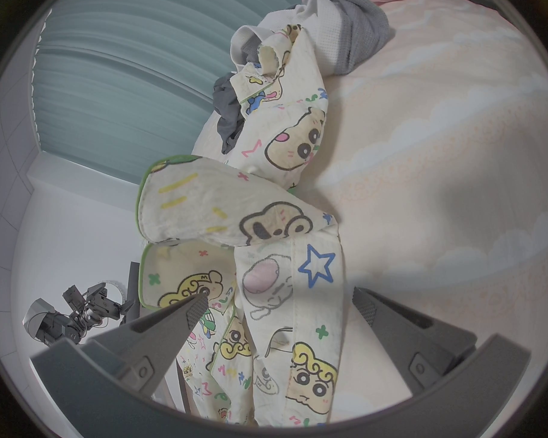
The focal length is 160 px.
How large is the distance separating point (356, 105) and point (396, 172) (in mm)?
69

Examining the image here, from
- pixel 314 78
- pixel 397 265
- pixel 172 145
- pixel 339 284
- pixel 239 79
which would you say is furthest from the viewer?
pixel 172 145

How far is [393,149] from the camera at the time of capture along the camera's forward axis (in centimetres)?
7.2

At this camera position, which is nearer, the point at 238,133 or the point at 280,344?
the point at 280,344

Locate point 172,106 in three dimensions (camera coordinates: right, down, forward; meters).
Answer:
(-0.909, -0.996, 1.043)

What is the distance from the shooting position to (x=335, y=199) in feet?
0.316

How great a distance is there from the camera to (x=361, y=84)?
0.094m

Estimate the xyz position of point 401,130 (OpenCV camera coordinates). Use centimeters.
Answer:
(7.6, -5.3, 6.8)

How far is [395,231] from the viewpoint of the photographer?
6.4 centimetres

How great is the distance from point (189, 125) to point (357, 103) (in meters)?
1.669

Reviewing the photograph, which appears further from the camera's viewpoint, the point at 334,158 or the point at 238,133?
the point at 238,133

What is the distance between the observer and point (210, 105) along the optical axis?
3.641ft

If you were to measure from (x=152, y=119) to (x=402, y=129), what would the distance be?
6.060ft

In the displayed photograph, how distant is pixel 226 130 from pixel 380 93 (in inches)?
10.71

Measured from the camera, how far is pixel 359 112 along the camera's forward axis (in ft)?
0.304

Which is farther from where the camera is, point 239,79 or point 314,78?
point 239,79

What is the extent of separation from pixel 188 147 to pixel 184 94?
614 millimetres

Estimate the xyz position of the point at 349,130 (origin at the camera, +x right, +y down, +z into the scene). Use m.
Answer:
(0.055, -0.065, 0.097)

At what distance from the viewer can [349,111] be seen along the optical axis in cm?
10.0

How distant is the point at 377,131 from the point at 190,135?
175.9 cm

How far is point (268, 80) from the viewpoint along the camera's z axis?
0.151 m

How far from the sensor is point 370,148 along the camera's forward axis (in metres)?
0.083

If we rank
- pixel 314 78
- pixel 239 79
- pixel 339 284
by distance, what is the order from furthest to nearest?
pixel 239 79, pixel 314 78, pixel 339 284
